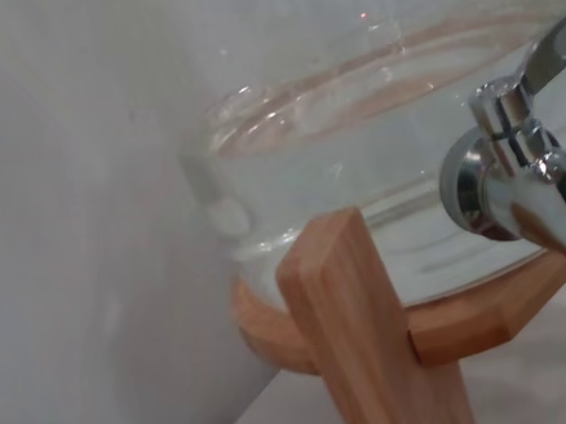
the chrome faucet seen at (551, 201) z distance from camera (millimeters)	182
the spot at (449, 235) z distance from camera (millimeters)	223
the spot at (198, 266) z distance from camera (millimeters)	406
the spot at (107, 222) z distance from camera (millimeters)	367
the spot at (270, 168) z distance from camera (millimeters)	227
